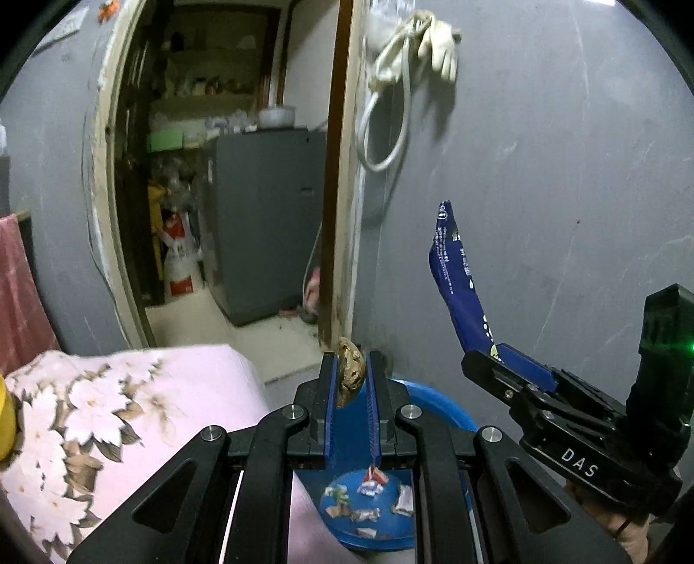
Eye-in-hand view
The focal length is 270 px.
which is deeper the surface at (421, 320) or the surface at (544, 158) surface at (421, 320)
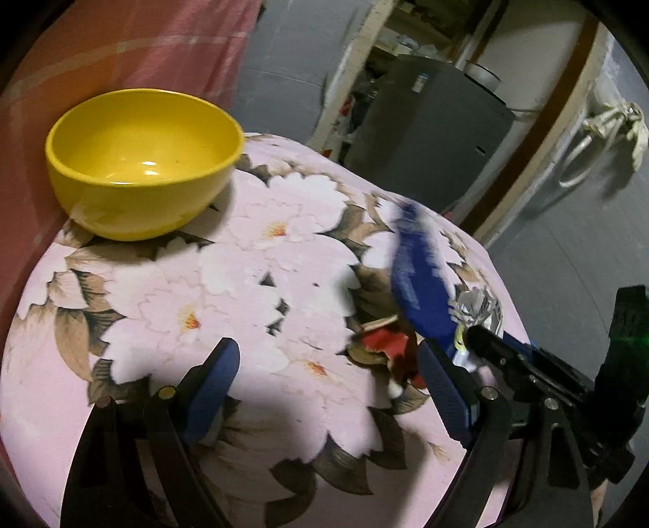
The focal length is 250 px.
which is deeper the surface at (148, 208) or the surface at (478, 134) surface at (478, 134)
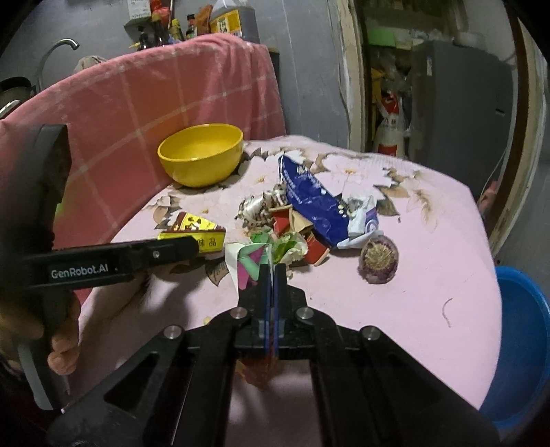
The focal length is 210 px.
which is deeper the surface at (427, 252) or the surface at (312, 346) surface at (427, 252)
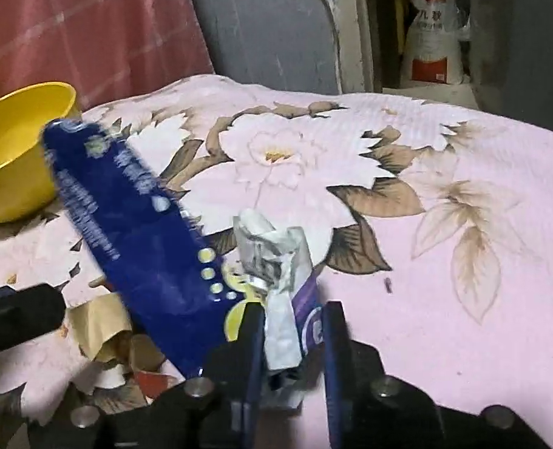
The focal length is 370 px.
which is deeper the surface at (185, 19) or the surface at (388, 306) surface at (185, 19)
